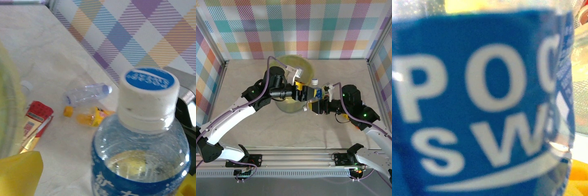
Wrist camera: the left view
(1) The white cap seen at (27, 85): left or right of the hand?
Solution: left
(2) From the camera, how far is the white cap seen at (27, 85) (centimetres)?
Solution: 40.7 cm
